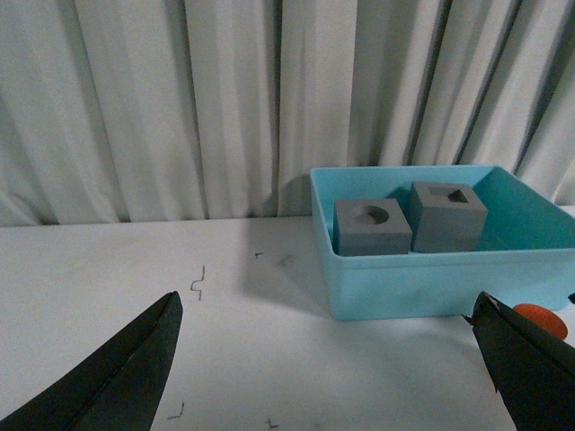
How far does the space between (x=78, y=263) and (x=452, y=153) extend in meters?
0.620

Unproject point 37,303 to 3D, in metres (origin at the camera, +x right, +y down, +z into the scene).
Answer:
(-0.327, 0.109, 0.464)

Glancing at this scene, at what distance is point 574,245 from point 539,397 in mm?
471

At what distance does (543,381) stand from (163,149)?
556mm

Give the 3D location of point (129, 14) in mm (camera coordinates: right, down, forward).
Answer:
(-197, -258, 445)

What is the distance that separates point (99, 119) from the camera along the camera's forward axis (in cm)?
53.3

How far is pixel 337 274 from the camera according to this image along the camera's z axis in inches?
15.32

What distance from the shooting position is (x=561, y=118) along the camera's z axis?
0.574m

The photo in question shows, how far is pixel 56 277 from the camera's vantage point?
506 mm

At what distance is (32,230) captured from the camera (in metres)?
0.608

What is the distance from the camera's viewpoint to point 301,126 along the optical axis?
0.532 m

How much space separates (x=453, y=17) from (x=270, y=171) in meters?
0.336

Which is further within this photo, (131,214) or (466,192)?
(131,214)

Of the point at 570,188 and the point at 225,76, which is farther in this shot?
the point at 570,188

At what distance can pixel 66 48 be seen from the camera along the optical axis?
1.543 feet

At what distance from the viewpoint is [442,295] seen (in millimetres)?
413

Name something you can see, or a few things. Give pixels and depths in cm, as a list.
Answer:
- white table (108, 270): 51.8 cm

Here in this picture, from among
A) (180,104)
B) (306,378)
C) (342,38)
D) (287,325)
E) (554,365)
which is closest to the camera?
(554,365)
